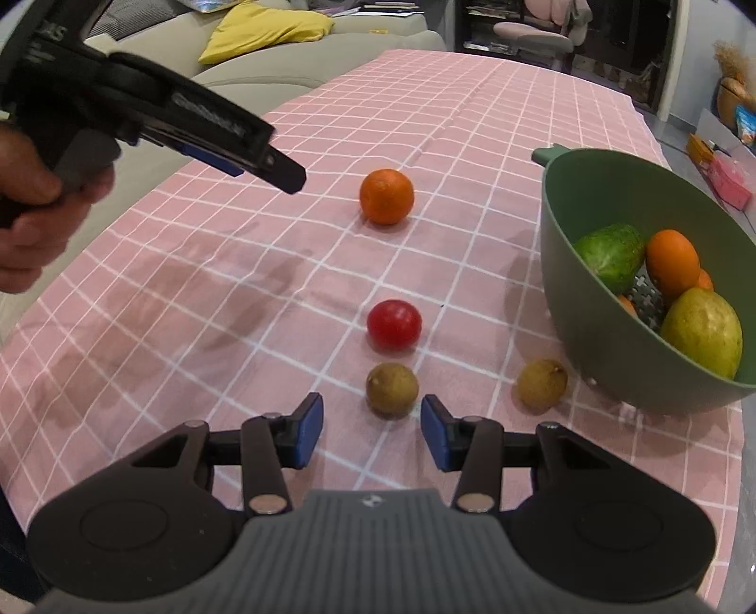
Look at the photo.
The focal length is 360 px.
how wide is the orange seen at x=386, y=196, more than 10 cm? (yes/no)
no
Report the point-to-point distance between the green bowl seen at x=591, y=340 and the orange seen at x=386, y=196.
16.8 cm
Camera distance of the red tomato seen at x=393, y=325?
18.7 cm
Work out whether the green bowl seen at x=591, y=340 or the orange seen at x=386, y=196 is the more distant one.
the orange
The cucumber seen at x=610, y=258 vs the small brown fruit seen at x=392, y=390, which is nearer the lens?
the cucumber
